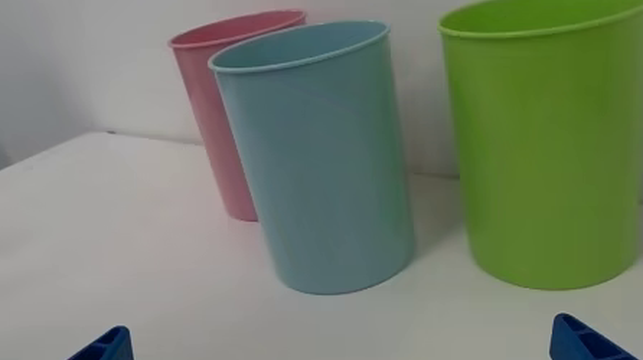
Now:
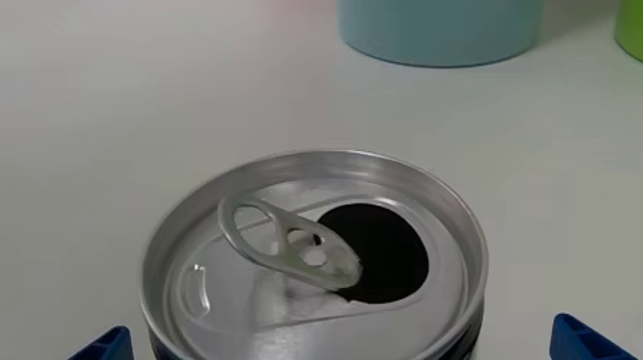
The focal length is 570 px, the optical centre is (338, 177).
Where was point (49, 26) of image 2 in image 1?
[66, 281]
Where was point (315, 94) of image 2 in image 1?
[251, 330]
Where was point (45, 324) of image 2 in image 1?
out of view
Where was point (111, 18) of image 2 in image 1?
[111, 266]
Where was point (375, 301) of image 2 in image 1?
out of view
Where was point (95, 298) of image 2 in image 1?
out of view
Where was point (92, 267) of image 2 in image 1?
out of view
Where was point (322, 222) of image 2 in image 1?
out of view
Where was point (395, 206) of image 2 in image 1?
out of view
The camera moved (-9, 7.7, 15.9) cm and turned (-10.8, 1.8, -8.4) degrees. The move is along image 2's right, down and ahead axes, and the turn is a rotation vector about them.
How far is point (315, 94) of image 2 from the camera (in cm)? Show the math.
Match in image 1: (251, 330)
Lens distortion: small
With the camera's turn undone = (251, 330) rotated by (10.8, -1.8, 8.4) degrees = (222, 205)
Disparity in y = 205 - 94 = 111 px
Pixels from centre = 205 - 177 = 28 px
Depth = (focal length · move down - pixels from centre · move ahead) / disparity = (570 · 7.7 - 28 · 15.9) / 111 = (4389 - 445.2) / 111 = 3943.8 / 111 = 35.5 cm
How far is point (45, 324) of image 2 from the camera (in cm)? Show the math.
Match in image 1: out of view, so can't triangulate
Depth by eye ≈ 20.7 cm
